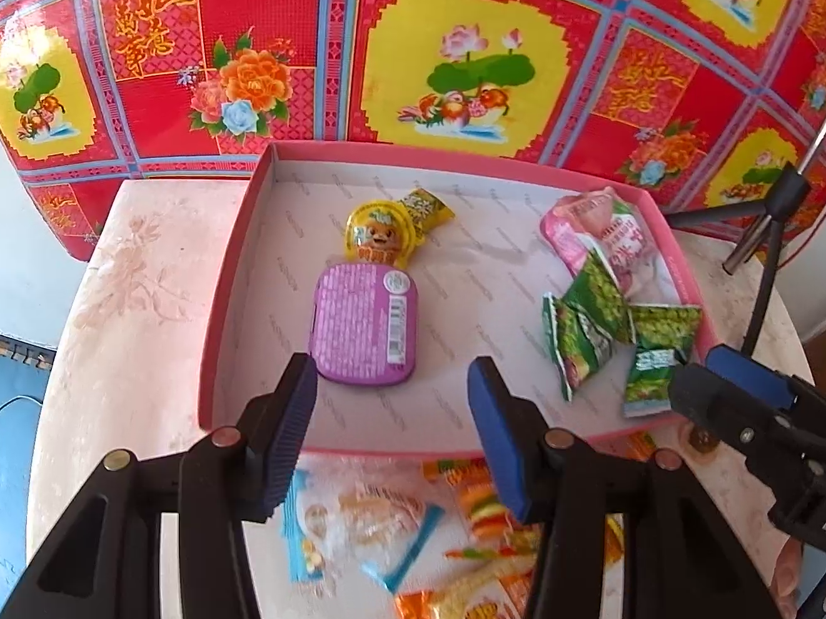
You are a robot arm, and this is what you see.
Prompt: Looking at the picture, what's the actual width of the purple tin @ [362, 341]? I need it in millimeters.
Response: Somewhere near 46 millimeters.

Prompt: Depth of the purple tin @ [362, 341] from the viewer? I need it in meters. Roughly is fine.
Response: Looks like 0.16 meters.

